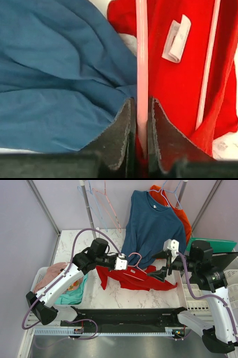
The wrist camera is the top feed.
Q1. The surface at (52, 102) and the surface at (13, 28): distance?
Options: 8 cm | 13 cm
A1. 13 cm

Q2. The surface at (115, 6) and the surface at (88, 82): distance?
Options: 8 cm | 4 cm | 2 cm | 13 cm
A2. 13 cm

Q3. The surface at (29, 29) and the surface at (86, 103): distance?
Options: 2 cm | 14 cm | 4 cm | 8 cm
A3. 14 cm

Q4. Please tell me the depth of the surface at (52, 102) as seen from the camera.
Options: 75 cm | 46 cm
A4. 46 cm

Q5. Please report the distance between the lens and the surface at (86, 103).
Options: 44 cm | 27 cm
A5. 44 cm

